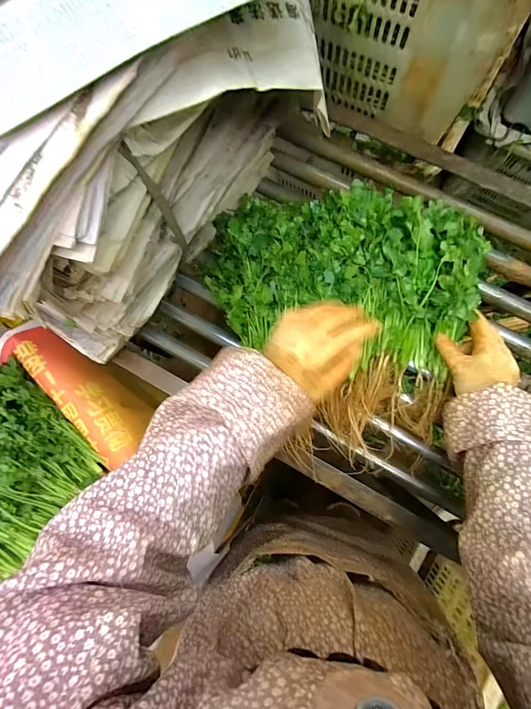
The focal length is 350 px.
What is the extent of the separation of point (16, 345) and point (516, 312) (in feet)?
2.372

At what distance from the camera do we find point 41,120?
23.5 cm

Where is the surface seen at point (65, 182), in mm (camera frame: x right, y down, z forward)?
(-144, -124, 254)

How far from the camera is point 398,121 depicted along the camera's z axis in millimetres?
558

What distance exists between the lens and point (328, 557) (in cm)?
46.7

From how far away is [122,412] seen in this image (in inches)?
19.84

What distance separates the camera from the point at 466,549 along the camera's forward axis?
1.135 feet

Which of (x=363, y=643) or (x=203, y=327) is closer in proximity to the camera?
(x=363, y=643)

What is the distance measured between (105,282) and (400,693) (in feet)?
1.325

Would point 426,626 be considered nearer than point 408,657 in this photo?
No

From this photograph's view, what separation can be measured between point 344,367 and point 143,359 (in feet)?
0.982

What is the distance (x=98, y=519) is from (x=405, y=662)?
32.2 centimetres

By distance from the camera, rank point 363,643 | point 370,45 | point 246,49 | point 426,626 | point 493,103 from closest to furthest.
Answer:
point 246,49, point 363,643, point 426,626, point 370,45, point 493,103

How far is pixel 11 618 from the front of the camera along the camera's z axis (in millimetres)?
236

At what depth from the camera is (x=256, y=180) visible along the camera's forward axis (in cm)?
53.6

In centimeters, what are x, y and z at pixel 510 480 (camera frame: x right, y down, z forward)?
(23.3, 12.0, 33.6)

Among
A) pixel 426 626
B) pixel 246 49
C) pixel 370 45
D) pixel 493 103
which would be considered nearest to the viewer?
pixel 246 49

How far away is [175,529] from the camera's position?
0.312m

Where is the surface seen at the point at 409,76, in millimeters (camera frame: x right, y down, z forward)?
(197, -380, 483)

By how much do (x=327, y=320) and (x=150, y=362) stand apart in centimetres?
28.3

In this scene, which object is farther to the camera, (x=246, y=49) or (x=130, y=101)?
(x=246, y=49)

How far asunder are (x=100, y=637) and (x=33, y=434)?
40.0cm

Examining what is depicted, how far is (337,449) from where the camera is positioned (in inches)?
18.57
